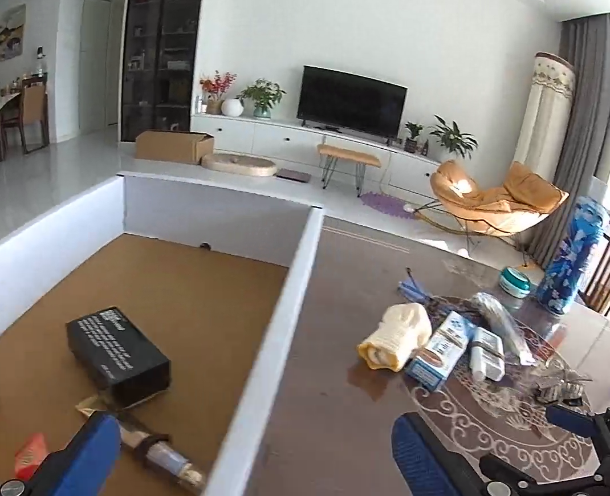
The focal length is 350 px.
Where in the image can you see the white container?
(247,354)

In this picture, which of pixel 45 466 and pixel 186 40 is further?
pixel 186 40

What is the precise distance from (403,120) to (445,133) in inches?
14.85

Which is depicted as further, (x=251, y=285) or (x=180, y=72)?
(x=180, y=72)

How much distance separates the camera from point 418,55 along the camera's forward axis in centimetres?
260.9

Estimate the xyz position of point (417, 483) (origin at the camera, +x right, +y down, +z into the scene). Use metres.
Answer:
(0.036, 0.066, 0.082)

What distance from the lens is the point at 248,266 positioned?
0.471 meters

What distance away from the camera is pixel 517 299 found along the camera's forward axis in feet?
1.943

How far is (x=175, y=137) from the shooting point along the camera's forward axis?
271.4 centimetres

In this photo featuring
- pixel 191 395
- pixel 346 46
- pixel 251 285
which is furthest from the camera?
pixel 346 46

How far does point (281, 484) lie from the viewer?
0.213m

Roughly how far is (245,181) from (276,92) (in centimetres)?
97.7

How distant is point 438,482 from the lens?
0.235ft

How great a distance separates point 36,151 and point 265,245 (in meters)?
4.203

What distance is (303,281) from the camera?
27.7 cm

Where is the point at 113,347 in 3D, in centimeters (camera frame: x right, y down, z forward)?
(-15.6, 7.7, 24.7)

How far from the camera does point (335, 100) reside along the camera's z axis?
286.5 cm

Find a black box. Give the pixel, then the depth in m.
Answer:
(117, 353), 0.244 m

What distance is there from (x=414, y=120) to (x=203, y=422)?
120.67 inches
